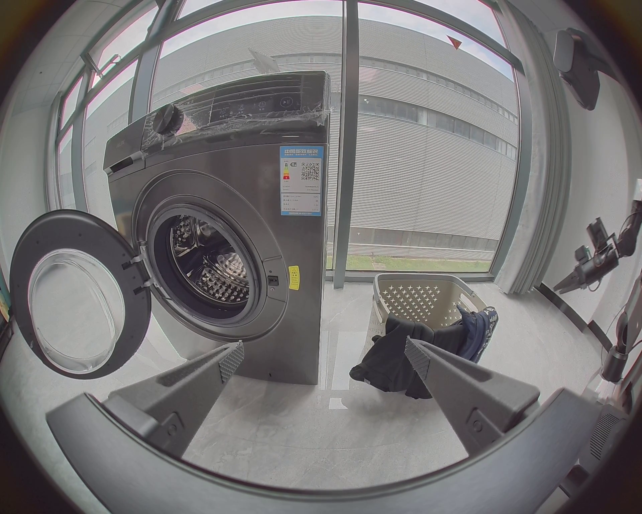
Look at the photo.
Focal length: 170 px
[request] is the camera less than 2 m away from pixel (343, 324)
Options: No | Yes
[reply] Yes
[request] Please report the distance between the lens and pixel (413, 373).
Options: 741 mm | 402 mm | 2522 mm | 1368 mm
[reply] 402 mm
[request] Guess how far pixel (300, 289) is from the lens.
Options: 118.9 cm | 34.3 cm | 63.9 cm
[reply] 34.3 cm
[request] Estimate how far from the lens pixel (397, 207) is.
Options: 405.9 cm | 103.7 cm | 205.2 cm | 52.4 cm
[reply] 103.7 cm
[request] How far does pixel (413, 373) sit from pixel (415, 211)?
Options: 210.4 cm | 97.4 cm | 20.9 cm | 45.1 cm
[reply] 97.4 cm
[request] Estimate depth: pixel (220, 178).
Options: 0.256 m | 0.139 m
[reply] 0.256 m
